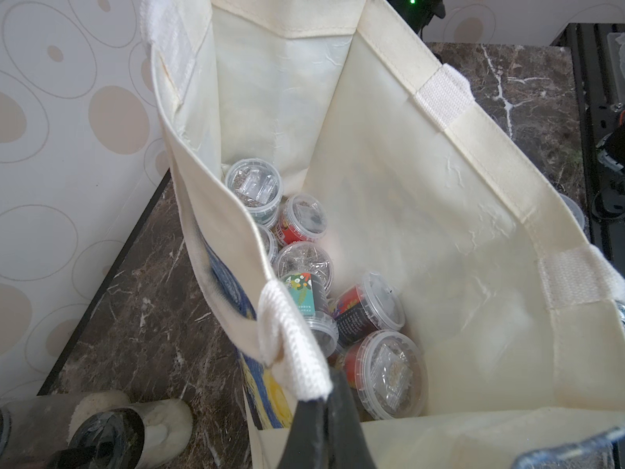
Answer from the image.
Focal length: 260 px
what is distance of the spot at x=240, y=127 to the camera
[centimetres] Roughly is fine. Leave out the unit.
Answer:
26
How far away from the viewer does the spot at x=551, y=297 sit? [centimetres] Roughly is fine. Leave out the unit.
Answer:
15
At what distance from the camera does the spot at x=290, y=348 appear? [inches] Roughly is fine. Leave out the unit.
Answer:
3
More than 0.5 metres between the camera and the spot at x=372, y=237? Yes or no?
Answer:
No
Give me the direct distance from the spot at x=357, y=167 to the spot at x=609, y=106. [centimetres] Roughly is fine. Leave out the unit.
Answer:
49
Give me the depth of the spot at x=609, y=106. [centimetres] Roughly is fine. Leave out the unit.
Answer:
41
